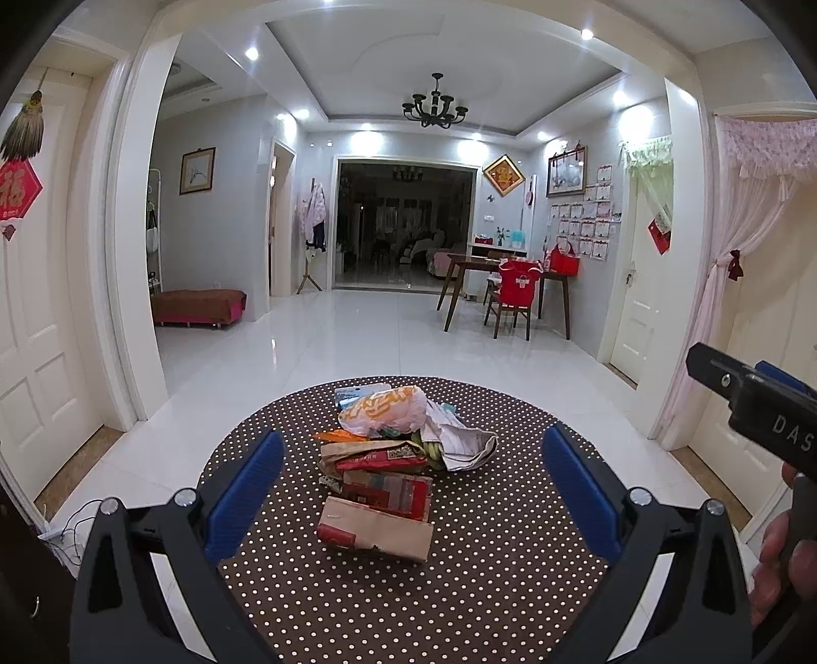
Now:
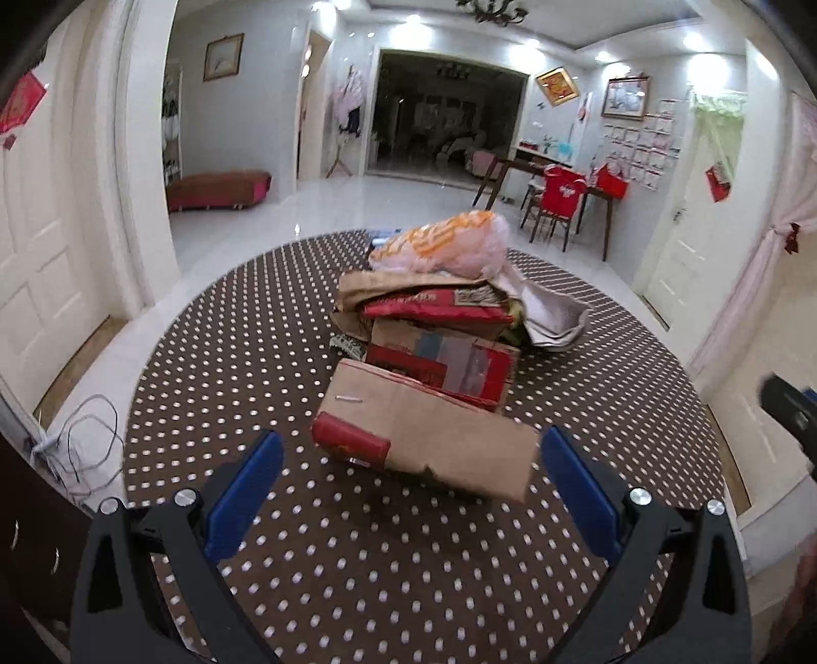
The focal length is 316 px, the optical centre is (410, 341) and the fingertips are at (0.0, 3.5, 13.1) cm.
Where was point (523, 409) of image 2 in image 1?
[446, 510]
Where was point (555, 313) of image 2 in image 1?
[470, 442]
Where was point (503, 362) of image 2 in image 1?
[423, 487]
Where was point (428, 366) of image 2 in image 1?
[378, 493]
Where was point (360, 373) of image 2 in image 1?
[337, 503]
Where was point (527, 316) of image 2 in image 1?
[444, 451]
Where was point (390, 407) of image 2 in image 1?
[354, 519]
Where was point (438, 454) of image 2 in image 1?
[380, 539]
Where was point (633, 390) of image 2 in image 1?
[540, 483]
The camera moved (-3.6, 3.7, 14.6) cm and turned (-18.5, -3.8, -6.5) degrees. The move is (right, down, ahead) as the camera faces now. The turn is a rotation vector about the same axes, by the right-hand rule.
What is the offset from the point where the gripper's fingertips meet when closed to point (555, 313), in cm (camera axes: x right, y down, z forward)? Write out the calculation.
In image 1: (470, 442)
Lens distortion: too large to triangulate
Depth by eye ≈ 26.3 cm
Right of the camera ≈ 13.1 cm
Down from the camera ≈ -2.5 cm
From the fingertips = (right, down, depth) - fingertips = (13.1, -2.5, 26.3) - (0.0, 3.5, 13.1) = (13.1, -6.0, 13.2) cm
Would closing now pinch that exact spot? no
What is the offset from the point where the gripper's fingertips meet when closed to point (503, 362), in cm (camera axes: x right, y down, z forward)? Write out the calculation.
In image 1: (423, 487)
Lens distortion: small
With the camera's turn undone = (423, 487) rotated by (18.5, 3.8, 6.5) degrees = (432, 378)
Shift in x = 432 - 503 = -71 px
Pixels from centre = 432 - 410 = 22 px
Depth = (focal length * move right - pixels from centre * move ahead) / shift = (316 * (-3.6) - 22 * 14.6) / (-71) = (-1137.6 - 321.2) / (-71) = -1458.8 / (-71) = 20.5 cm
Right of the camera ≈ 6.3 cm
Down from the camera ≈ 1.4 cm
From the fingertips = (right, down, depth) - fingertips = (6.3, 1.4, 20.5) - (0.0, 3.5, 13.1) = (6.3, -2.1, 7.4) cm
Would closing now pinch that exact spot? no
